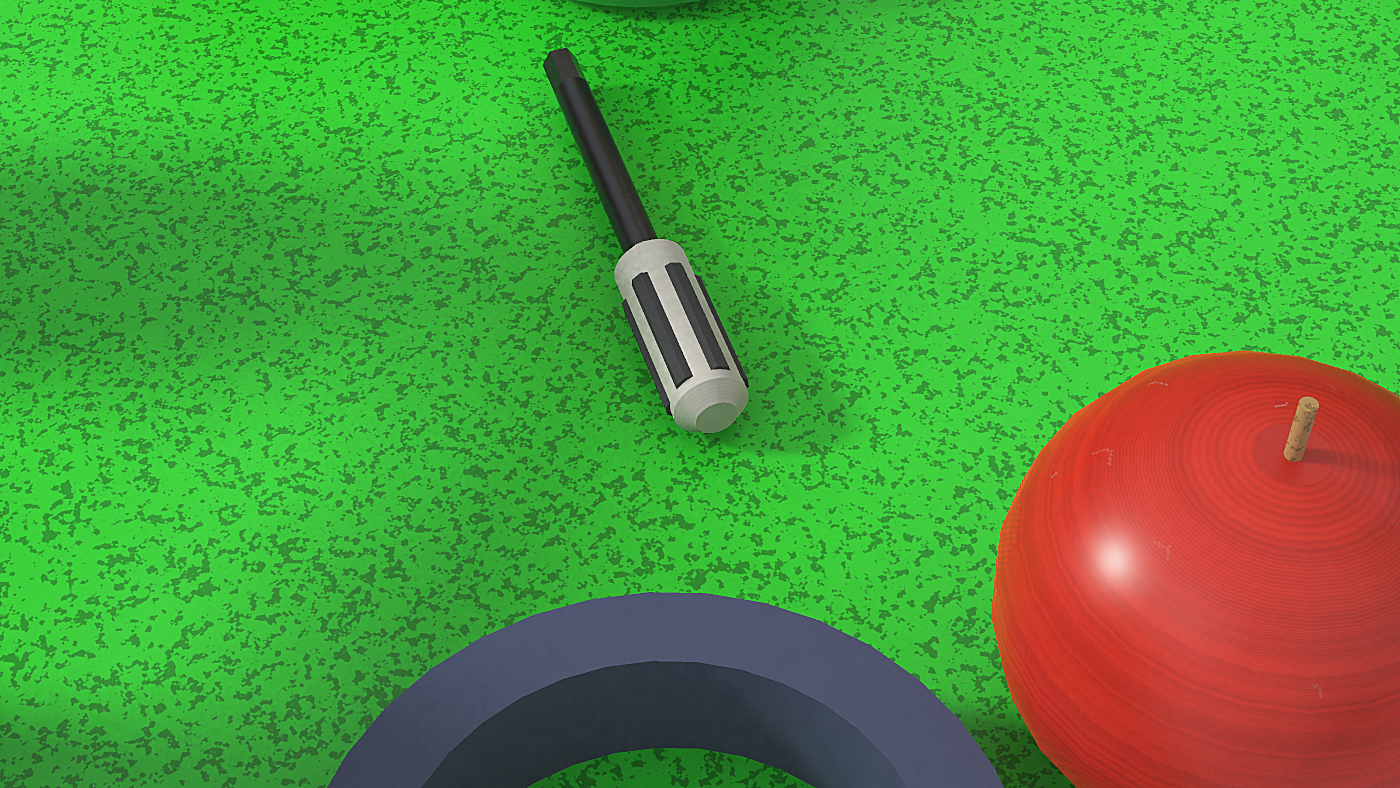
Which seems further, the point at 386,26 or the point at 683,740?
the point at 386,26

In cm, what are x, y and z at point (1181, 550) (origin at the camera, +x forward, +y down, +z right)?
(27.4, 2.0, 6.2)

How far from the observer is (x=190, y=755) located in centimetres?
32.8

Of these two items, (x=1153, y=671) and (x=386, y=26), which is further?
(x=386, y=26)

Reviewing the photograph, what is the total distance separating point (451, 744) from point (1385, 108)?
23.5 centimetres

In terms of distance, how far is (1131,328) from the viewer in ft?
1.258

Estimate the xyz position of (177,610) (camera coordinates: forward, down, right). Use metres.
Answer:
(0.346, 0.035, -0.085)

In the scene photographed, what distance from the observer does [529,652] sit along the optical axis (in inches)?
12.24

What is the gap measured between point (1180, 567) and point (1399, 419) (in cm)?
4.0

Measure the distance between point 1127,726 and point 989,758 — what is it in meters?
0.050

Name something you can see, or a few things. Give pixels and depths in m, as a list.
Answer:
- screwdriver [654, 276]: 0.375 m

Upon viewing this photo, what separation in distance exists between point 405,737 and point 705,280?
0.402 feet

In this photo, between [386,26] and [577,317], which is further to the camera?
[386,26]

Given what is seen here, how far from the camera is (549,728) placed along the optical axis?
12.42 inches

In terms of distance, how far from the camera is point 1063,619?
0.929ft

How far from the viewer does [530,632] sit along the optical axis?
1.028 feet

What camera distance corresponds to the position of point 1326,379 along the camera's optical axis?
11.46 inches

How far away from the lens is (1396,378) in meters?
0.375
